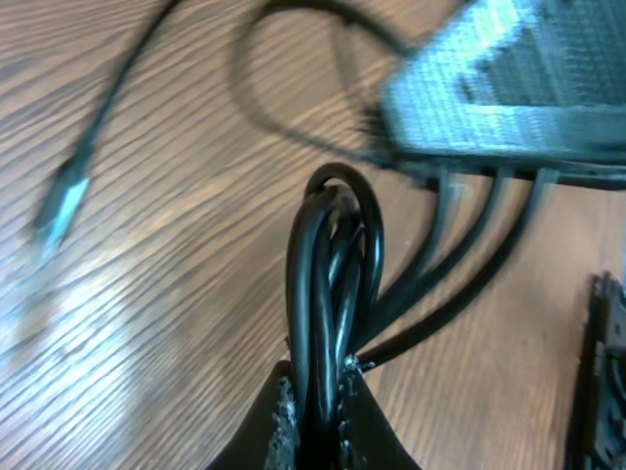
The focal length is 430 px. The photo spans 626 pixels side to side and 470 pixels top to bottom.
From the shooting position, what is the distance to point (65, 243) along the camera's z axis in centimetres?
22.4

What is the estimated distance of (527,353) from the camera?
38.5cm

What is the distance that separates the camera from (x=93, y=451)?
194mm

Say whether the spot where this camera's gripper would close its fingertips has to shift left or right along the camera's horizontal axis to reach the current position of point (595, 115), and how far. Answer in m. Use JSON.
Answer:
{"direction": "right", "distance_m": 0.052}

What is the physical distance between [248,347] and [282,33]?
0.289 meters

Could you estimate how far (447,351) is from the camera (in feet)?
1.098

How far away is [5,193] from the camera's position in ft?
0.719

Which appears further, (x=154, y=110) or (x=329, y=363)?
(x=154, y=110)

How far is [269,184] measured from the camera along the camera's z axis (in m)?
0.311

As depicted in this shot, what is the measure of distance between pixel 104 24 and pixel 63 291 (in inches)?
7.57

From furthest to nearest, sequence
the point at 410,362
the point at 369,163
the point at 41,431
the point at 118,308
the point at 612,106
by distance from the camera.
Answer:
the point at 369,163 → the point at 410,362 → the point at 118,308 → the point at 41,431 → the point at 612,106

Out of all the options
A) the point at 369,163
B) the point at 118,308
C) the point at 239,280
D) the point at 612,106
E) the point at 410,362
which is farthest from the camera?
the point at 369,163

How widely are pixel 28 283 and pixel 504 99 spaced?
22.3 cm

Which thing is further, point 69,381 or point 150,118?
point 150,118

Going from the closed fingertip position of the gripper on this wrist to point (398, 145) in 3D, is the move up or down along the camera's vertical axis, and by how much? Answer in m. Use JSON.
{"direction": "up", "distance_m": 0.051}

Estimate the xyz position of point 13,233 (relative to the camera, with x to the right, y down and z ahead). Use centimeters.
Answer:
(-15.0, -0.1, 21.4)

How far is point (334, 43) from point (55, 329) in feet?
1.176

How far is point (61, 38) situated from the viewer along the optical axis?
272 millimetres

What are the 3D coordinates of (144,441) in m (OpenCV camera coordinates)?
(-0.082, 0.100, 0.206)

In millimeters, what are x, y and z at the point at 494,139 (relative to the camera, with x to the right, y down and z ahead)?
(35, -18, 80)

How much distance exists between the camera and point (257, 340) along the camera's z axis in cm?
25.7

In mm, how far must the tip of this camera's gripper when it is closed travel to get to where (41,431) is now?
162

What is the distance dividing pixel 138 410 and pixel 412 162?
0.194 m

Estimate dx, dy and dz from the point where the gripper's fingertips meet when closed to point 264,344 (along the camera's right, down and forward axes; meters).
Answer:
(-0.031, 0.032, 0.163)

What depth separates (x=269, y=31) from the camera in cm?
38.2

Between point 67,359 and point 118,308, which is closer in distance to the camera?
point 67,359

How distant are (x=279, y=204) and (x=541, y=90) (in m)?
0.240
